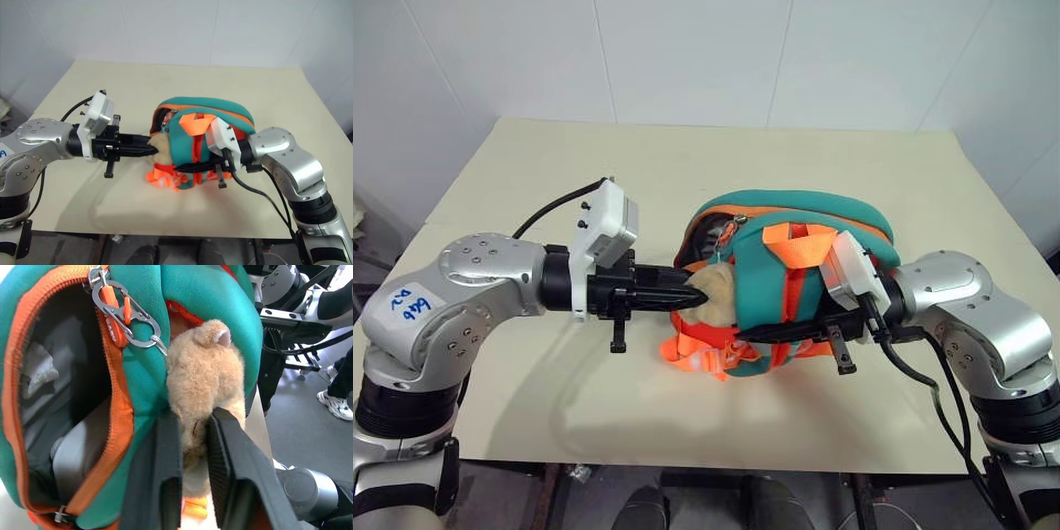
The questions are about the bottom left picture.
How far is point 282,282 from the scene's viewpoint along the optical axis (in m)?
0.26

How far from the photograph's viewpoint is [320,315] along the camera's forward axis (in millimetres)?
264

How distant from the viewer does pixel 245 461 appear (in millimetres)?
65

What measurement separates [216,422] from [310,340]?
0.923 feet

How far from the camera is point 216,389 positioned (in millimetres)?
85

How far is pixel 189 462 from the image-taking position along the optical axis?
0.09 metres

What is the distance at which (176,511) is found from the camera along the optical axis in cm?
6.4

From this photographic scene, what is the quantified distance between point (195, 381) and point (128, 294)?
1.76 inches

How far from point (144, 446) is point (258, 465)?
0.04 metres

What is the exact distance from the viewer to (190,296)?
0.09 m

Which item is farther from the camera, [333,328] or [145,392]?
[333,328]

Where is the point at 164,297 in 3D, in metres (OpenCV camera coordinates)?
(-0.005, -0.044, 0.094)

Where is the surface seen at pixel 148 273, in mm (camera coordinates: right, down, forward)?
(-11, -51, 87)

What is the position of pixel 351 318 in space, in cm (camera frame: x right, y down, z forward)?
(20.6, -9.4, 25.2)

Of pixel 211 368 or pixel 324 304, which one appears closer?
pixel 211 368

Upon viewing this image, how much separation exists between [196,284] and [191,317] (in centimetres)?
1.3

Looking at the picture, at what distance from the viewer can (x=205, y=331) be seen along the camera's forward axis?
0.277ft

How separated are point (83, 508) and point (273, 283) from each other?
302mm

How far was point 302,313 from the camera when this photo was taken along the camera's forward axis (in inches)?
10.59

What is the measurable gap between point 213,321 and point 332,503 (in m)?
0.34

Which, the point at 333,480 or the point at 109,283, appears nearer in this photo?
the point at 109,283
